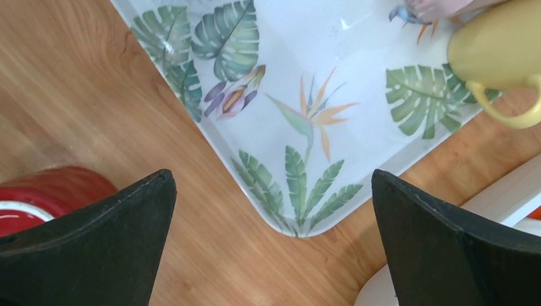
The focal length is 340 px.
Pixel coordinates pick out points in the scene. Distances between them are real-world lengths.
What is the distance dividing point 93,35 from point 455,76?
321 millimetres

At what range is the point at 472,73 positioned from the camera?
293 millimetres

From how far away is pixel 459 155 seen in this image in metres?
0.330

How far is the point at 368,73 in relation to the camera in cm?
29.9

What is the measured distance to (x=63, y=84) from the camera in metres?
0.258

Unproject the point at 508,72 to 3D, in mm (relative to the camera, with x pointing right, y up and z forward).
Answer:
(186, 63, 257)

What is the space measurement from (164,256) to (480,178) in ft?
1.012

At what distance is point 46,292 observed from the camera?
67mm

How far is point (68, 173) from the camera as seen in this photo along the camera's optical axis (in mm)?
237

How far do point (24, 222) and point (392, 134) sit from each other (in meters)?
0.279

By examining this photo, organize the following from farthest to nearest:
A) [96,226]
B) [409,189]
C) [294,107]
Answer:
1. [294,107]
2. [409,189]
3. [96,226]

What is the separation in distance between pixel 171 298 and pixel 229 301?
0.159 feet

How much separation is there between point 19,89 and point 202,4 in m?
0.152

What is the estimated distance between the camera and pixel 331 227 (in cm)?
28.7

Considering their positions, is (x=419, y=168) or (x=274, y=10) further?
(x=419, y=168)

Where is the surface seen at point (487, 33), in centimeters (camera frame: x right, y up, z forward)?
(17.6, 9.6, 26.5)

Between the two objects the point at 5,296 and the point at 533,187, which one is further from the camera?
the point at 533,187

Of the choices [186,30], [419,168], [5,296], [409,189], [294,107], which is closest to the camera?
[5,296]

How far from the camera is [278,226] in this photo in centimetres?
27.9

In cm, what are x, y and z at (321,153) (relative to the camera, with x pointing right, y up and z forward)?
(4.5, 0.0, 29.7)

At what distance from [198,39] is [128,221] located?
0.201 m

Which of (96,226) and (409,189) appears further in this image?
(409,189)

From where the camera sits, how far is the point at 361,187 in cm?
30.2
